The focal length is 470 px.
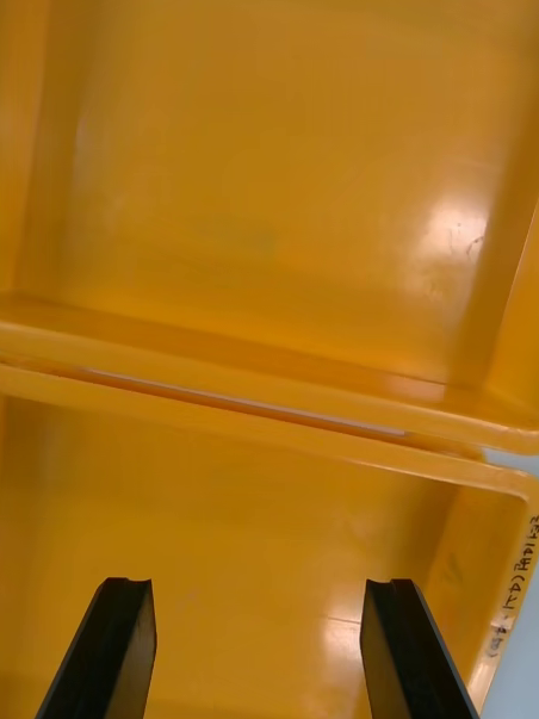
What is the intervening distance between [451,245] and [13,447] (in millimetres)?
306

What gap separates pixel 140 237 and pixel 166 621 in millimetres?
264

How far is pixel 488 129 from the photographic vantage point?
28.0cm

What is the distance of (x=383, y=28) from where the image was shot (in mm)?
268

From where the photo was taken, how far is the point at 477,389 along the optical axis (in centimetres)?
30.7

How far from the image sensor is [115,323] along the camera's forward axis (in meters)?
0.27

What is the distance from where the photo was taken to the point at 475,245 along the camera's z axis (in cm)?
29.2

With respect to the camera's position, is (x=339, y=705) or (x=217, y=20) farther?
(x=339, y=705)

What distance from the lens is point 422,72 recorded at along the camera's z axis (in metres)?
0.27

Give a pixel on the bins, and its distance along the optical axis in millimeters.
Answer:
(223, 354), 259 millimeters

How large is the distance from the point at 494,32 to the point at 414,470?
25.2cm

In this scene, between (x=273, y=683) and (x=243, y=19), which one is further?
(x=273, y=683)

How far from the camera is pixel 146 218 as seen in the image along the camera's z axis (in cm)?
28.1

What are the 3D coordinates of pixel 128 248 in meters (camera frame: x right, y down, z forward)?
(-0.085, -0.067, 0.283)

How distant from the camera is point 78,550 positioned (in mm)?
316

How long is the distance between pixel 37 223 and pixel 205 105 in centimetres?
12.1

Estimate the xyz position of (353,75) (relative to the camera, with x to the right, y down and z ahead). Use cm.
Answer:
(4.8, -16.4, 27.1)

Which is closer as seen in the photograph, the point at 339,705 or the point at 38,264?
the point at 38,264
